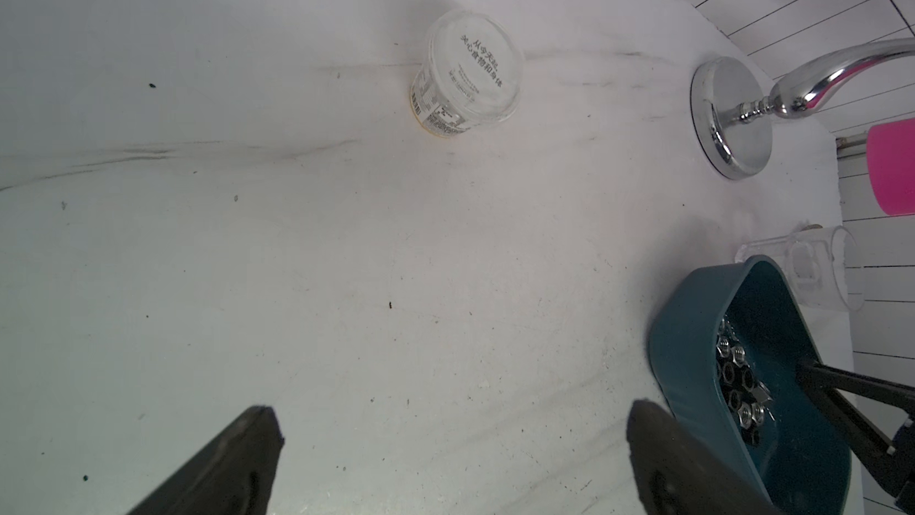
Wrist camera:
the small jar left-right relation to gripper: right
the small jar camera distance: 9.0 inches
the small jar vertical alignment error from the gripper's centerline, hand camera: up by 1.9 inches
